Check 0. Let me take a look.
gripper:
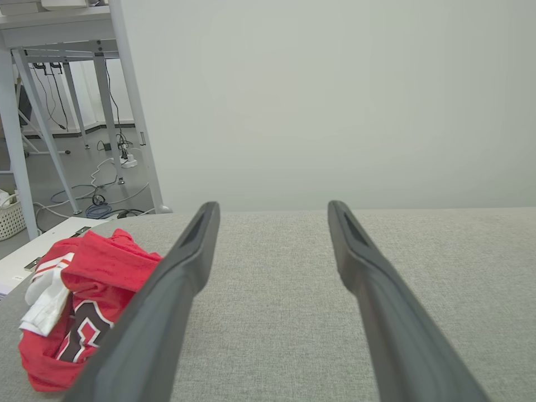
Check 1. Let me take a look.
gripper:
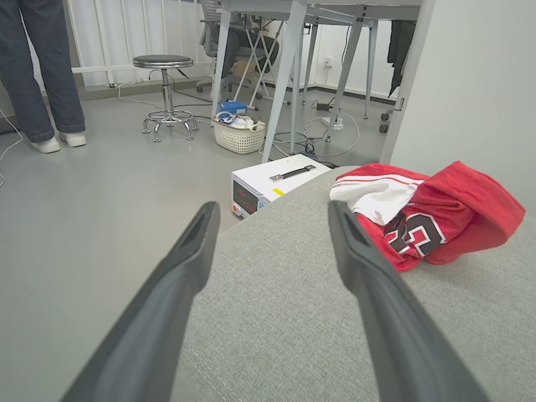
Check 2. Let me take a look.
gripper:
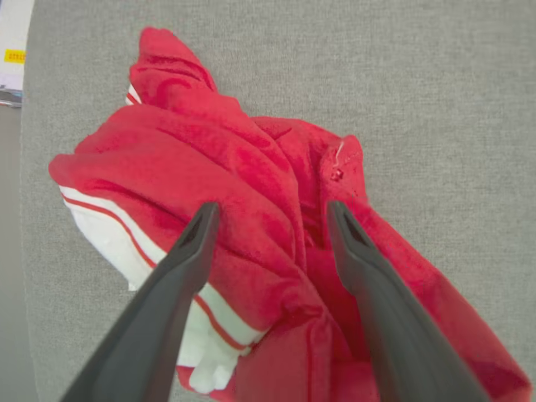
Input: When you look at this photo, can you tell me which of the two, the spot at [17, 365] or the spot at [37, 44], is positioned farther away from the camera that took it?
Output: the spot at [17, 365]
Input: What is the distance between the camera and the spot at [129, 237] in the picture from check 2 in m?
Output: 0.119 m
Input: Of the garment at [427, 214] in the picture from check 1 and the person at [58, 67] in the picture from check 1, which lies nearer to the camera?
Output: the garment
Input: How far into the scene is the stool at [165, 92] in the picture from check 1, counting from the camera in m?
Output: 1.549 m
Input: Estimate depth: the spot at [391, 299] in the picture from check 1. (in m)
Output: 0.066 m
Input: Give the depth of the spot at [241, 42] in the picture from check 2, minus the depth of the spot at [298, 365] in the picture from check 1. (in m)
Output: -0.053 m
